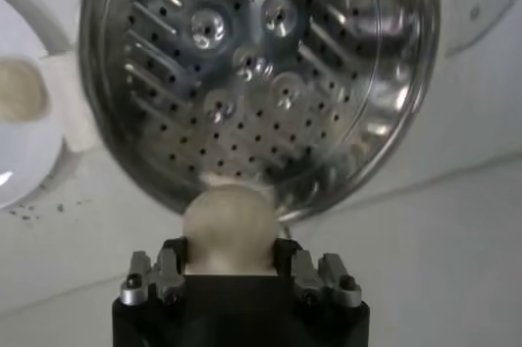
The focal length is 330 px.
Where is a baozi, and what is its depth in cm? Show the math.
Pixel: (229, 226)
Endpoints: (183, 229), (278, 229)
Size in pixels = 278 - 183 = 95 px
Physical size ~ 6.6 cm
Distance from the camera = focal length * physical size / size in pixels = 330 * 6.6 / 95 = 22.9 cm
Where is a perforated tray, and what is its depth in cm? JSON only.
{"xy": [250, 75], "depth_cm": 33.9}
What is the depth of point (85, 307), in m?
0.580
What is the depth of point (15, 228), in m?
0.508
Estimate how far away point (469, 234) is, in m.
0.664
